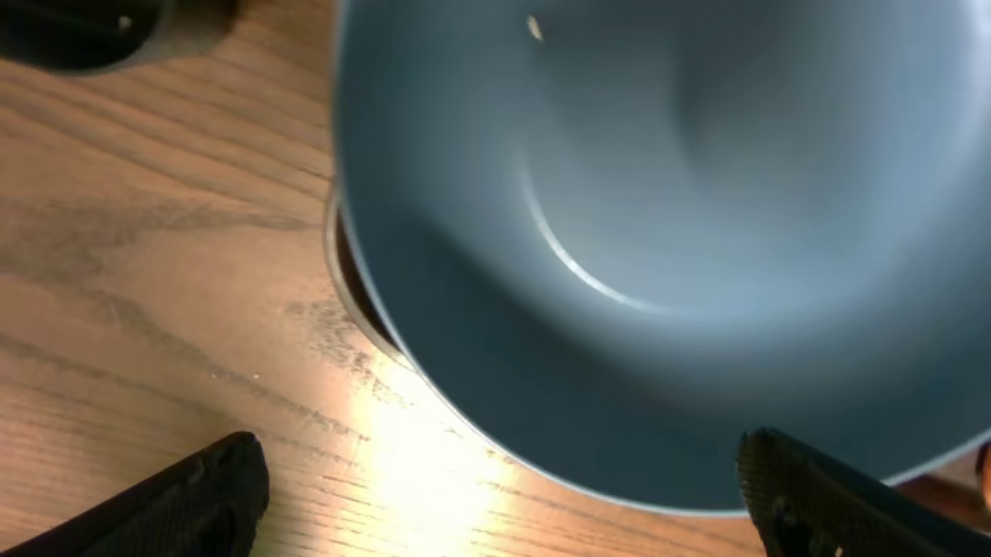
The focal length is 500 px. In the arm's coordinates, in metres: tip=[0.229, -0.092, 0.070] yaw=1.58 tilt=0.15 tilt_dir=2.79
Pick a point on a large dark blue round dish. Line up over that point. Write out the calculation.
Large dark blue round dish: pixel (666, 184)
Where the gripper would land: (487, 345)
Error right in the picture ≈ 0.057 m
Error up in the picture ≈ 0.041 m
Picture right, in the arm's axes = (cos(yaw), sin(yaw)) = (cos(1.58), sin(1.58)) = (-0.009, 1.000)
Picture up, in the arm's axes = (-sin(yaw), cos(yaw)) = (-1.000, -0.009)
Move = error right * picture right + error up * picture up = 0.057 * (-0.009, 1.000) + 0.041 * (-1.000, -0.009) = (-0.042, 0.057) m
Goal = tip + move = (0.229, -0.092) + (-0.042, 0.057) = (0.187, -0.035) m
Length of the move = sqrt((-0.042)^2 + 0.057^2) = 0.071 m
Lined up to begin with (within 0.02 m)? 0.071 >= 0.02, so no
